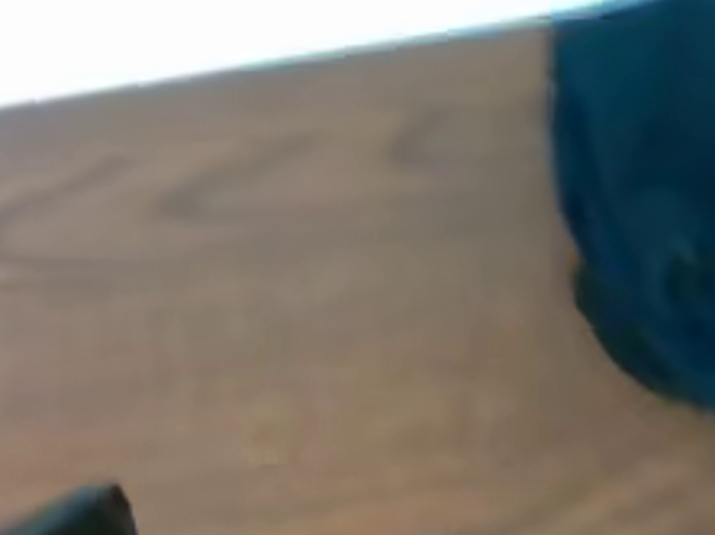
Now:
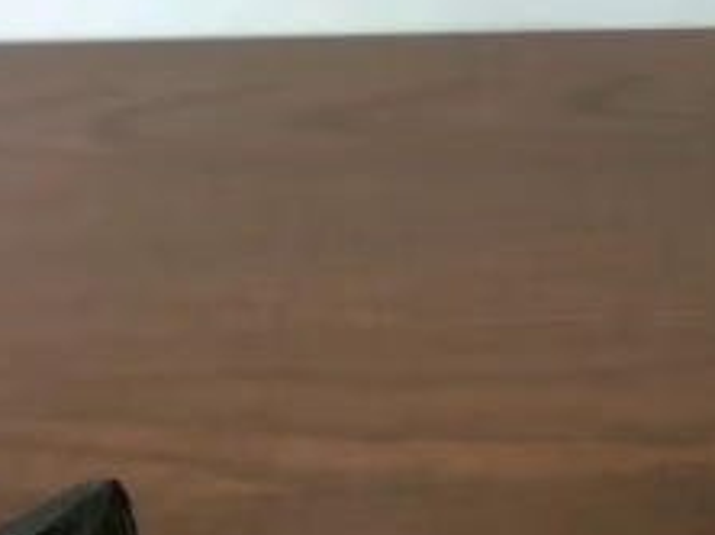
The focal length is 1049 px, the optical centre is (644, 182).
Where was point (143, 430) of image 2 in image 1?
out of view
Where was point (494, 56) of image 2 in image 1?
[310, 93]
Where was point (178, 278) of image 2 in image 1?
[104, 426]
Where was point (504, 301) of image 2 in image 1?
[362, 414]
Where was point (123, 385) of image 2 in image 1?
out of view
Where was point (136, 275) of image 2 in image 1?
[69, 428]
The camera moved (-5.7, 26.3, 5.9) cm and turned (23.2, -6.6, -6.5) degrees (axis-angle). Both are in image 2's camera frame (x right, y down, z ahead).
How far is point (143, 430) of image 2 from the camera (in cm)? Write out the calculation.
In image 1: out of view, so can't triangulate
Depth by eye ≈ 34.2 cm
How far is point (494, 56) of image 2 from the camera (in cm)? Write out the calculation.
In image 1: (310, 93)
Lens distortion: small
With the camera's turn undone = (310, 93) rotated by (-23.2, 6.6, 6.5) degrees = (417, 494)
Shift in y = 494 − 56 = 438 px
Pixels from centre = 494 − 182 = 312 px
Depth = (focal length × move down − pixels from centre × move ahead) ÷ shift = (1049 × 26.3 − 312 × 5.9) ÷ 438 = (27588.7 − 1840.8) ÷ 438 = 25747.9 ÷ 438 = 58.8 cm
